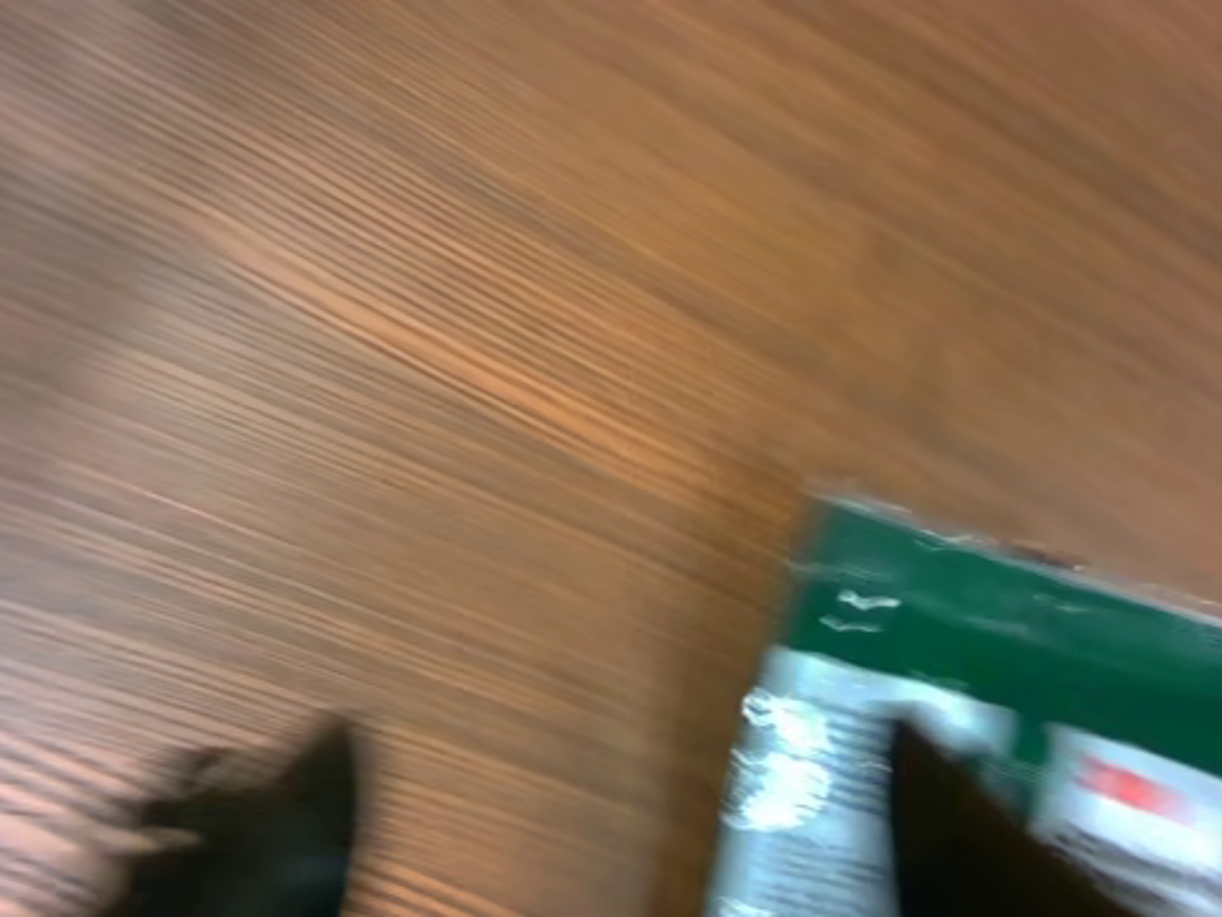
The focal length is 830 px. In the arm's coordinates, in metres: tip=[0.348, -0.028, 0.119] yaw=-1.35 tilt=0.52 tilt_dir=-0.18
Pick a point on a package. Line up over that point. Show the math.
Package: at (1111, 699)
Where the gripper would land: (518, 591)
Error right in the picture ~ 0.140 m
Error up in the picture ~ -0.023 m
Picture right, in the arm's axes = (cos(yaw), sin(yaw)) = (cos(-1.35), sin(-1.35)) = (0.219, -0.976)
Picture up, in the arm's axes = (-sin(yaw), cos(yaw)) = (0.976, 0.219)
Move = error right * picture right + error up * picture up = 0.140 * (0.219, -0.976) + (-0.023) * (0.976, 0.219) = (0.008, -0.142) m
New position = tip + move = (0.348, -0.028) + (0.008, -0.142) = (0.356, -0.170) m
Distance to move = sqrt(0.008**2 + (-0.142)**2) = 0.142 m
Lined up to begin with (within 0.02 m)? 0.142 >= 0.02, so no
